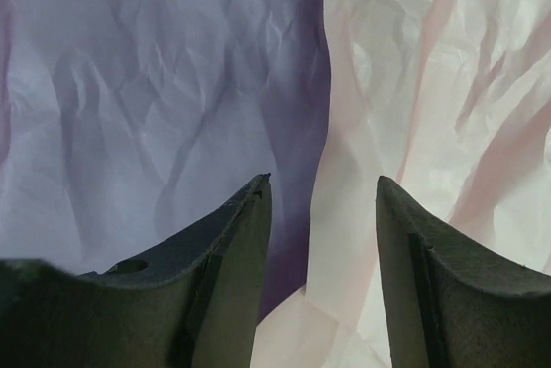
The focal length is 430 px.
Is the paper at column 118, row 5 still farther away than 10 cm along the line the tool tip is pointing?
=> No.
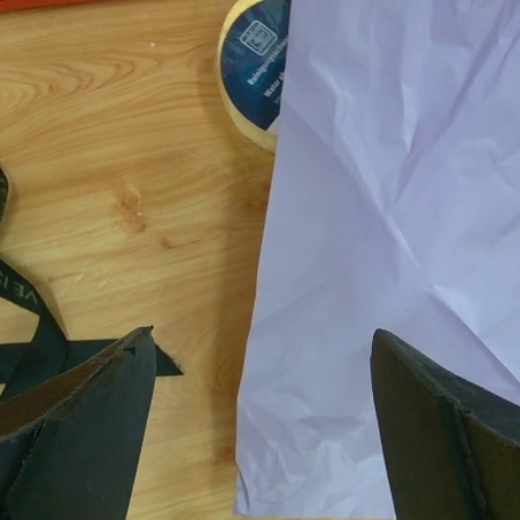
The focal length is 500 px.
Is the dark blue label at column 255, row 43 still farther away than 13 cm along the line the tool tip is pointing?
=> Yes.
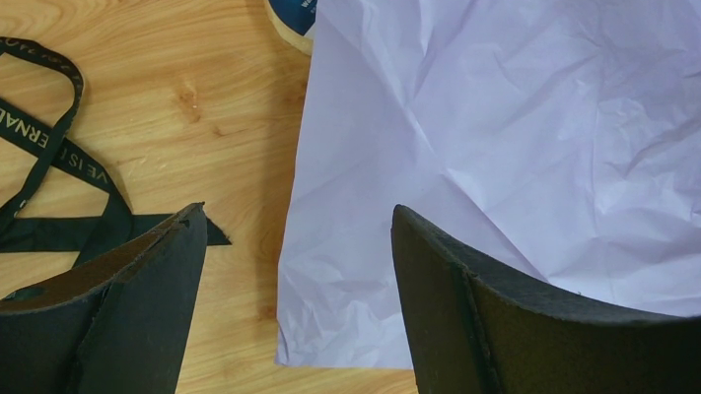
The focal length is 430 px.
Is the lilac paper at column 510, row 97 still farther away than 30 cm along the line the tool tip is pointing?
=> No.
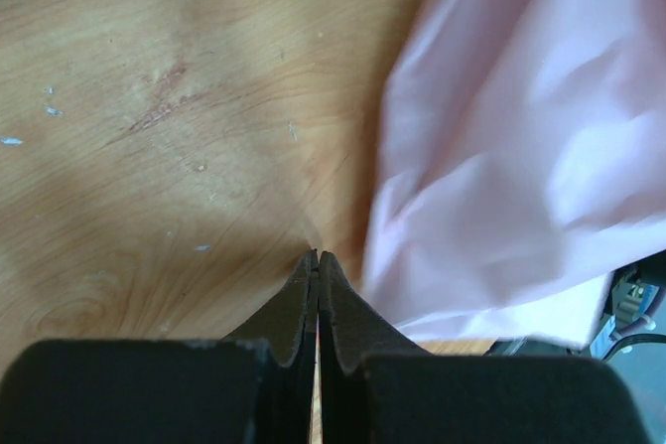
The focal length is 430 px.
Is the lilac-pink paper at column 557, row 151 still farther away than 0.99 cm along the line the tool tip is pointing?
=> Yes.
